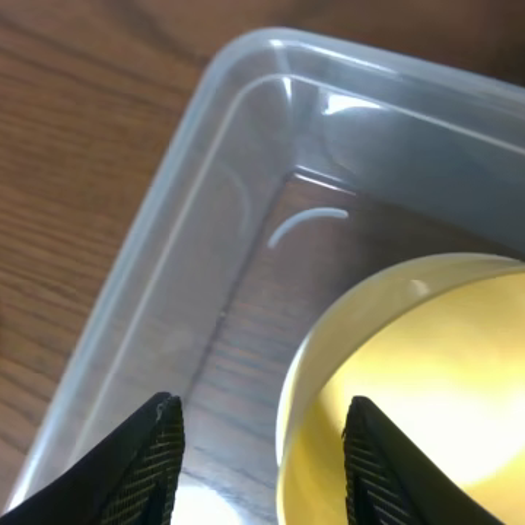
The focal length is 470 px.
From the hand's current position, the container seen at column 296, row 188 is to the right.
The camera's distance to the container seen at column 296, row 188 comes out to 21.9 cm.
From the hand camera's perspective, the container seen at column 296, row 188 is offset from the gripper centerline by 1.0 cm up.
